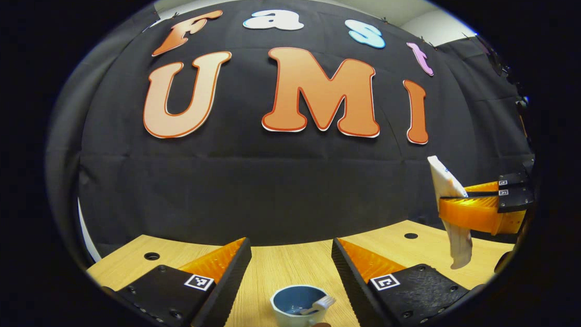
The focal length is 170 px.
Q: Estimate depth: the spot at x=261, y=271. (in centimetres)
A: Around 34.2 cm
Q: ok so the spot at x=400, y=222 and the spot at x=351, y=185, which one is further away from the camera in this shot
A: The spot at x=400, y=222
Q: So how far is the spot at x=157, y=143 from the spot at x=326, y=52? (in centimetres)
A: Around 64.7 cm
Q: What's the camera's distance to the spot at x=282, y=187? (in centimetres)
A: Around 46.6 cm
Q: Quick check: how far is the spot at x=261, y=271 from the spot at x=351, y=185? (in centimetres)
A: Around 40.0 cm
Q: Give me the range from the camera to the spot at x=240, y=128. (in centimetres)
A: Around 42.4 cm
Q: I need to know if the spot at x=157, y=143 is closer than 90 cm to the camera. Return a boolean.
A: True
